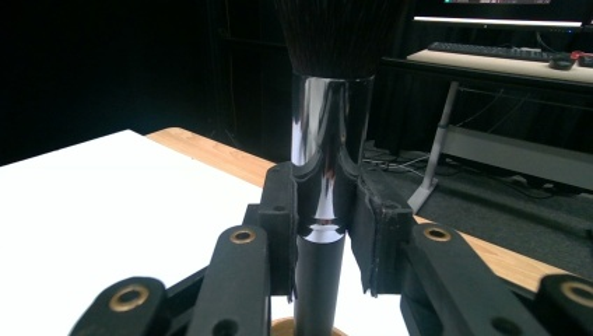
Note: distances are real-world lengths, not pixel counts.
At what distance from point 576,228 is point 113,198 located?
1820 mm

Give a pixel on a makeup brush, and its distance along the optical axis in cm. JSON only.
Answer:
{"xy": [326, 132], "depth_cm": 8.0}

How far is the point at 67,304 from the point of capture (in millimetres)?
260

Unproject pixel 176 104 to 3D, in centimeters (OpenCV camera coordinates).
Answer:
(-51.9, -27.7, 132.2)

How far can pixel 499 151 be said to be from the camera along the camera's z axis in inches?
54.57

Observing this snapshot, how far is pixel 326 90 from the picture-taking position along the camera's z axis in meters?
0.075

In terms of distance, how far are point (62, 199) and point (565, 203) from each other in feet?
6.722

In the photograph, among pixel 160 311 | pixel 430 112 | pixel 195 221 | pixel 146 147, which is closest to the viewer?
pixel 160 311

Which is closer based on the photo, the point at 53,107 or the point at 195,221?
the point at 195,221

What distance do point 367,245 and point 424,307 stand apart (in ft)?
0.066

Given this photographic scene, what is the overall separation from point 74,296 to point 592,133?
5.893ft

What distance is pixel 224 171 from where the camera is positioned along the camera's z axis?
50.2 centimetres

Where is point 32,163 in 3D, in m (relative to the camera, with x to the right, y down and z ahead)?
(-0.410, -0.007, 0.470)

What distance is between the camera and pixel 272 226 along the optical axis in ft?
0.244

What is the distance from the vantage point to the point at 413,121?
6.114 feet

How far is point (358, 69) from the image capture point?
0.072 m

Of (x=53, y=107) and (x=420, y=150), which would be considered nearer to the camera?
(x=53, y=107)

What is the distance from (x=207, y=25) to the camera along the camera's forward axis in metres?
1.329
